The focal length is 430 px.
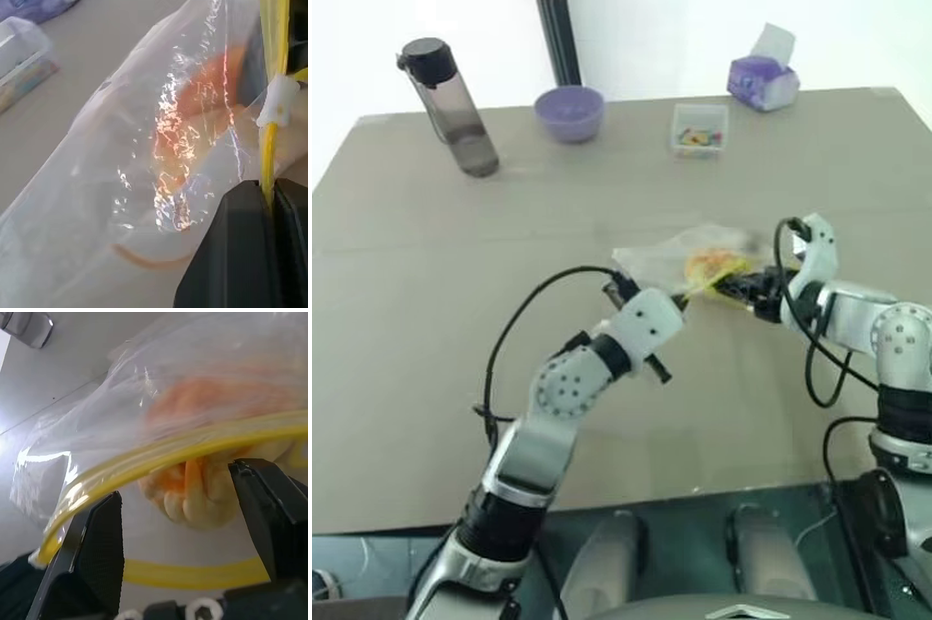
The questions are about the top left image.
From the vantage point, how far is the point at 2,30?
0.514 metres

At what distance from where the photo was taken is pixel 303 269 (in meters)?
0.065

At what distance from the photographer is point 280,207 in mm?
82

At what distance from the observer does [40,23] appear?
2.096 feet

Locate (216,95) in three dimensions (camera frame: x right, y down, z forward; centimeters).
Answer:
(2.4, -2.2, 16.4)

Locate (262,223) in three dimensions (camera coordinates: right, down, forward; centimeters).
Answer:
(1.9, 1.2, 7.4)

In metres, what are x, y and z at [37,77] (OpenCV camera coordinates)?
(-0.113, -0.076, 0.451)

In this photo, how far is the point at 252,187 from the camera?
0.298ft

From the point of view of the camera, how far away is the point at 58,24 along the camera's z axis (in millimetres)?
582

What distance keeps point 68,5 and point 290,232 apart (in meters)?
0.594

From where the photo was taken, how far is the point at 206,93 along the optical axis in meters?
0.174

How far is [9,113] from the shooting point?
43.8 cm

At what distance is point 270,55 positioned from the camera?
4.16 inches
